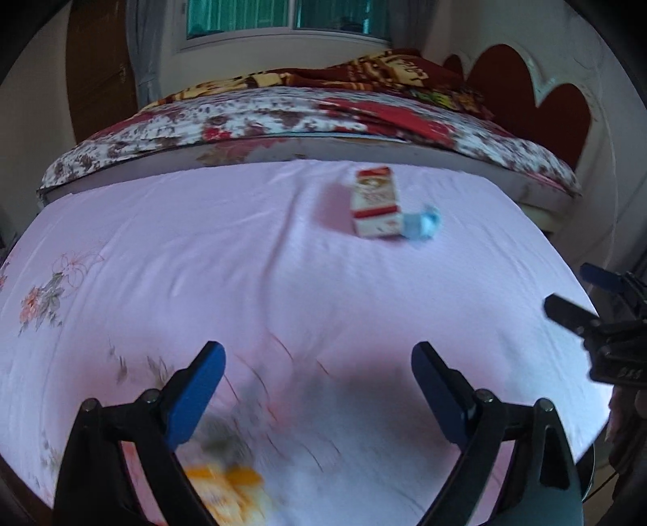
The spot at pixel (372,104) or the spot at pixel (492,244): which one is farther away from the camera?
spot at pixel (372,104)
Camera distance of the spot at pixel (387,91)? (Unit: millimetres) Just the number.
1004
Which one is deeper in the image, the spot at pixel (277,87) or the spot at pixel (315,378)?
spot at pixel (277,87)
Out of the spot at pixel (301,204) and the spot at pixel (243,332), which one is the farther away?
spot at pixel (301,204)
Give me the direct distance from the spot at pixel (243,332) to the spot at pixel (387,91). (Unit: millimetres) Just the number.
1379
